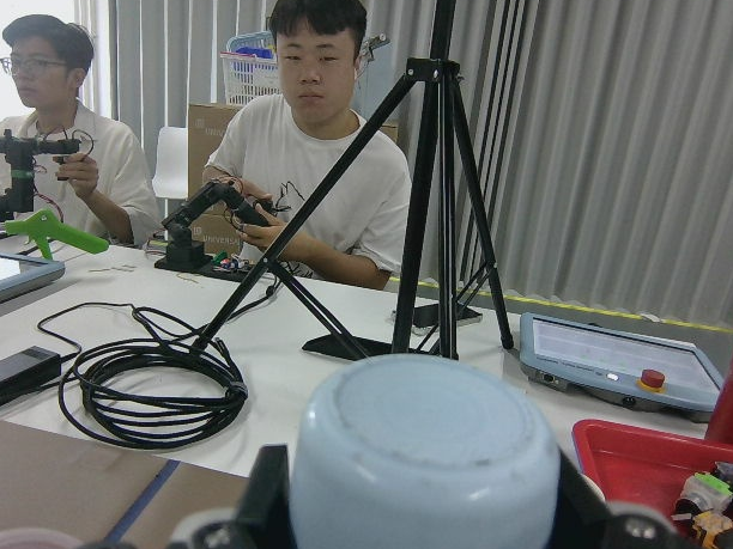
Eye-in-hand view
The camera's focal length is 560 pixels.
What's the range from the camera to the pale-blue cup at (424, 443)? about 0.11 m
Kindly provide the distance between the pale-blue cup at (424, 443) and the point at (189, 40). about 3.59 m
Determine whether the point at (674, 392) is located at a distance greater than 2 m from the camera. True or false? false
